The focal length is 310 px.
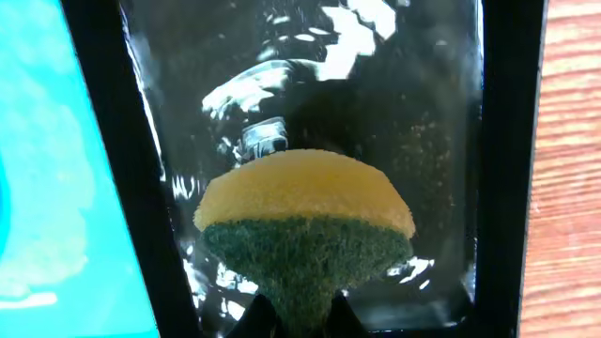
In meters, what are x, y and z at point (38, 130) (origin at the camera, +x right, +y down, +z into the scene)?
(-0.151, -0.021, 0.175)

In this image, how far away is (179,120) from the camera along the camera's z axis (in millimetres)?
166

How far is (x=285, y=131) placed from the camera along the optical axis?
0.166m

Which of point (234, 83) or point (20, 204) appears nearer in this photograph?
point (234, 83)

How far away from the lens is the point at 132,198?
15.2cm

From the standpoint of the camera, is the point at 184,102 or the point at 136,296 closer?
the point at 184,102

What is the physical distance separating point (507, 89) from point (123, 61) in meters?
0.184

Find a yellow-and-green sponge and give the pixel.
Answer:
(305, 208)

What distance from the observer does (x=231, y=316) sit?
0.061 metres

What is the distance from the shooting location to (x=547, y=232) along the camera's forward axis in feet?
0.595

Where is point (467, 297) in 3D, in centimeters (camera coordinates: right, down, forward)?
(10.6, 8.1, 18.8)

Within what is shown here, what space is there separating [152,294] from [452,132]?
7.22 inches

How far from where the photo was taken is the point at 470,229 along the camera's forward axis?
0.176 meters

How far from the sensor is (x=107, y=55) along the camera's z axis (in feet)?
0.464

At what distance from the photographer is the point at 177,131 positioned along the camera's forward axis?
16.7 cm

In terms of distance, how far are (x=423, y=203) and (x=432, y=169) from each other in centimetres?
2.0

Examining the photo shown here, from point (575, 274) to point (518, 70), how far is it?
0.477ft
